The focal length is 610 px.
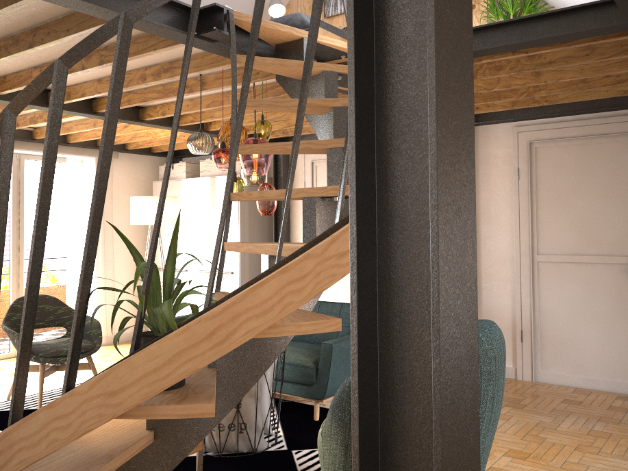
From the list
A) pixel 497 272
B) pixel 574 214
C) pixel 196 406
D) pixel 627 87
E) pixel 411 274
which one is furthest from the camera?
pixel 497 272

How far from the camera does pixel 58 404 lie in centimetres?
183

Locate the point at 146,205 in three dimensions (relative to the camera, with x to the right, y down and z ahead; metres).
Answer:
(-1.60, -0.29, 5.84)

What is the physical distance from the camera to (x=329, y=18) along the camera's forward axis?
6.69 metres

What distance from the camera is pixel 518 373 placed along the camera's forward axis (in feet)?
18.2

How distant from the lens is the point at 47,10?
301 centimetres

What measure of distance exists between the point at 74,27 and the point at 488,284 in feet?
13.8

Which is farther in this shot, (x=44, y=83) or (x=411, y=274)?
(x=44, y=83)

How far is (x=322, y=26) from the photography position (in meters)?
3.78

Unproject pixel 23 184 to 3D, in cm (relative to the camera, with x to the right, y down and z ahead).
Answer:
(-325, -57, 682)

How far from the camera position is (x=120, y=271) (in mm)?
7599

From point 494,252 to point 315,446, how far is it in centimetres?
268

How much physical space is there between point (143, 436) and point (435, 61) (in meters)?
1.90

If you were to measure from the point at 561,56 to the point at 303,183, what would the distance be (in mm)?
3723

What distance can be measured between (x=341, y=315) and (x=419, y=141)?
4.17 meters

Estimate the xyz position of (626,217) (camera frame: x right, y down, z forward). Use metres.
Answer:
(2.59, -0.15, 4.98)

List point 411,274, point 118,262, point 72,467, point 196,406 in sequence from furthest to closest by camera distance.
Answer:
point 118,262
point 72,467
point 196,406
point 411,274

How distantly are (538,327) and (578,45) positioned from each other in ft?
9.59

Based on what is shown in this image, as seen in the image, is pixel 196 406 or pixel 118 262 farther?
pixel 118 262

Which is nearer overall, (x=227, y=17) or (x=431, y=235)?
(x=431, y=235)

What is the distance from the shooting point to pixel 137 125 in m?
6.11

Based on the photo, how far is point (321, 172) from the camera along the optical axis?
683 cm

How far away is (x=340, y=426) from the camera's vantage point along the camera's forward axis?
2.67 meters
